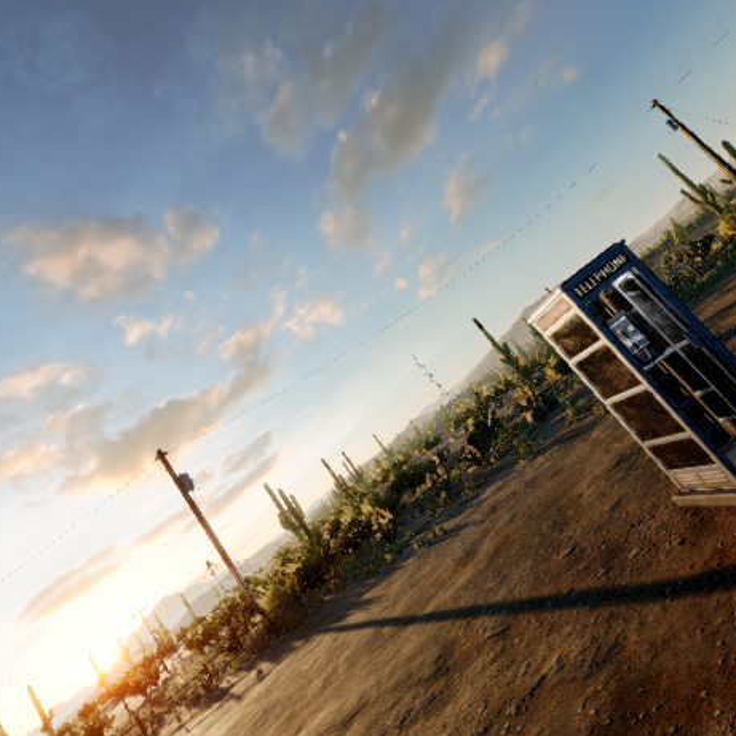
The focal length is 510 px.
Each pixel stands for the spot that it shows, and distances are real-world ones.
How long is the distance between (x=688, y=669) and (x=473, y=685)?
2.72 meters

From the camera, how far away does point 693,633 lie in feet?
13.0

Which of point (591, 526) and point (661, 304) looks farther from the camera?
point (591, 526)

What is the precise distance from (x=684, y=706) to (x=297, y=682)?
31.7 ft

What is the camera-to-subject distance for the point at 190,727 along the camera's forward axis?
1568 cm

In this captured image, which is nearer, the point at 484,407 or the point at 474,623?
the point at 474,623

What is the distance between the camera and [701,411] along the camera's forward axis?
5953 mm

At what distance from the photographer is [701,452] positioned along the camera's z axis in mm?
5006

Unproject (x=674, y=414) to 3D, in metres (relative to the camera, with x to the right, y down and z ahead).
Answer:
(3.06, 0.44, 4.97)

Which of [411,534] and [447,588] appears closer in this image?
[447,588]

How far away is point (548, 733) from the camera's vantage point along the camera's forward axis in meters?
4.27

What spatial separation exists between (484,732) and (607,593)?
1.77 m

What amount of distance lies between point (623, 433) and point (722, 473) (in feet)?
18.7

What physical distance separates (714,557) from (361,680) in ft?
19.9

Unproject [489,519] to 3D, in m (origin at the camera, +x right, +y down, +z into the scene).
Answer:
(2.89, 3.48, 12.22)

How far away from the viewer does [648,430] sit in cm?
553

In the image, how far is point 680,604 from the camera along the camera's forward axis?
171 inches

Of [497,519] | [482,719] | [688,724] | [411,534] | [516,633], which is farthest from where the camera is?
[411,534]

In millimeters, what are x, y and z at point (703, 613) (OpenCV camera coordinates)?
(2636, 1900, 4059)

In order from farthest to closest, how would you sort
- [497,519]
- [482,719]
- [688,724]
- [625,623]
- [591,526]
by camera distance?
[497,519] → [591,526] → [482,719] → [625,623] → [688,724]

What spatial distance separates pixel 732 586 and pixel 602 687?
4.24ft

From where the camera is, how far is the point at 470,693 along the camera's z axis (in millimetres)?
5711

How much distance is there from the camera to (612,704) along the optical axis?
4.00 meters
